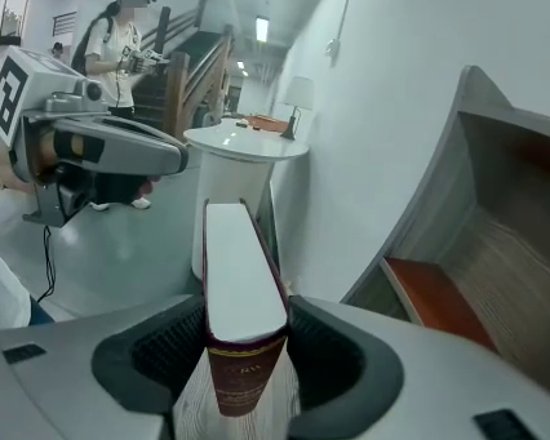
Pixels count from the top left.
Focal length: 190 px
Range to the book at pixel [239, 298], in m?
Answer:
0.098 metres
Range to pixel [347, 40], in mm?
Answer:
774 millimetres
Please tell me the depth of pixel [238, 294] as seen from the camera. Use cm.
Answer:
9.9 centimetres
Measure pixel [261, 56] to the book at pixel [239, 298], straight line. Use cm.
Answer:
514.5 centimetres
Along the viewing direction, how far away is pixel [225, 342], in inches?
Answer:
3.1 inches
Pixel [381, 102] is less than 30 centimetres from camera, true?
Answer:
no
